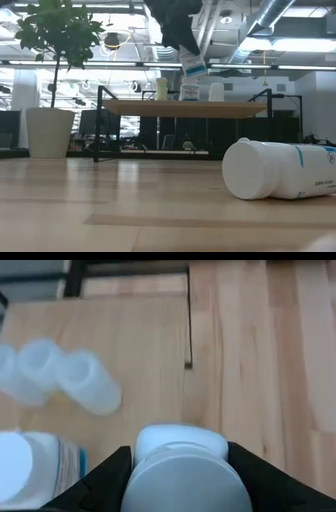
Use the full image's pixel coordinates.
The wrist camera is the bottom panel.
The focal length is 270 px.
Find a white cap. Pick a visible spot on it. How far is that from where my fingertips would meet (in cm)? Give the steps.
Where the fingertips would meet: at (173, 459), depth: about 11.0 cm
White cap: at (184, 508), depth: about 7.5 cm
Forward = object depth - fingertip depth = 7.5 - 11.0 = -3.5 cm
Right of the fingertips: about 0.0 cm
Down from the fingertips: about 0.8 cm
Straight-line distance = sqrt(forward^2 + right^2 + down^2) = sqrt((-3.5)^2 + 0.0^2 + 0.8^2) = 3.6 cm
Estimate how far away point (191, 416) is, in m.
0.38
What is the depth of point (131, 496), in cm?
7.6
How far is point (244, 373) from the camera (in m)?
0.38
